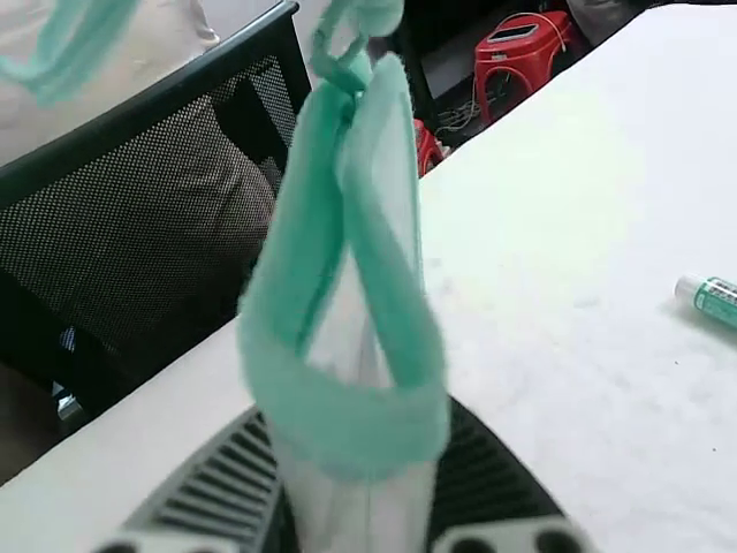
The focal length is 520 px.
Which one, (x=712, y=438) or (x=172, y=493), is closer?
(x=172, y=493)

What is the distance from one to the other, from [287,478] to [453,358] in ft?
0.71

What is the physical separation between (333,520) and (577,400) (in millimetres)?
187

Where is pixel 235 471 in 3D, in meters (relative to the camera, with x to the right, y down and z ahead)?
(-0.030, 0.045, 0.118)

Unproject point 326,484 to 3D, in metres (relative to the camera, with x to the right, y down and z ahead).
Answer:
(-0.009, 0.047, 0.115)

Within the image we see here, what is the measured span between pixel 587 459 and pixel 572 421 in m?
0.02

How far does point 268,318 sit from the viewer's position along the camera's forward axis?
112 millimetres

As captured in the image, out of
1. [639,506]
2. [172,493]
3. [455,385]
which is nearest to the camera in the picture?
[172,493]

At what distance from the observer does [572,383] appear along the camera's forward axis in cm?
27.3

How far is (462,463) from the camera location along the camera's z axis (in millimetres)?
128

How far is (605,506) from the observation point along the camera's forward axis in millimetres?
224

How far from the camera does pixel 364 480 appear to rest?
11.4cm

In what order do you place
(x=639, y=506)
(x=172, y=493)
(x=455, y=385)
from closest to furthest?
(x=172, y=493)
(x=639, y=506)
(x=455, y=385)

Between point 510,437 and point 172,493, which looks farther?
point 510,437

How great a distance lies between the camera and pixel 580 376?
0.27 metres

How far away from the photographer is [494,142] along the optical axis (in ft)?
1.60

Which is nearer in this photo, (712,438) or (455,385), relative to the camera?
(712,438)

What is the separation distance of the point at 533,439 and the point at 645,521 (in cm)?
5.9

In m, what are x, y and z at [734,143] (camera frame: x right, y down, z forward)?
(0.239, -0.084, 0.340)

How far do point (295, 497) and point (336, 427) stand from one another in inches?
0.90

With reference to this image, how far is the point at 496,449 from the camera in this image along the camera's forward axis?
0.422 ft

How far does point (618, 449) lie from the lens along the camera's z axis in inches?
9.39
